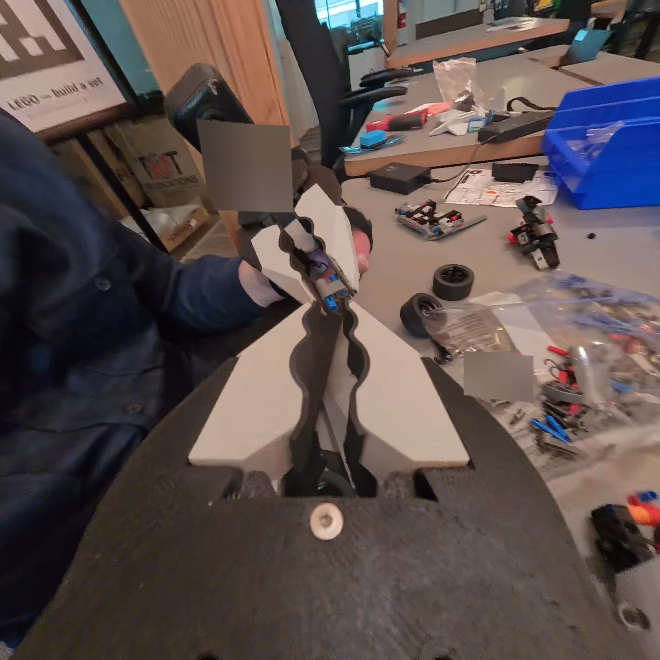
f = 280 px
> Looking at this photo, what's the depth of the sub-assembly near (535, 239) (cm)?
Around 33.6 cm.
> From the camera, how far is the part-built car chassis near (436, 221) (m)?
Around 0.425 m.
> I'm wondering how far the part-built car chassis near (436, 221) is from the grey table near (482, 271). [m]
Straight line: 0.126 m.
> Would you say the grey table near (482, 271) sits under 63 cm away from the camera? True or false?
True
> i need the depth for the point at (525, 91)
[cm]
Depth: 77.5 cm.
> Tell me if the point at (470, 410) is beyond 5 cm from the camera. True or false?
True
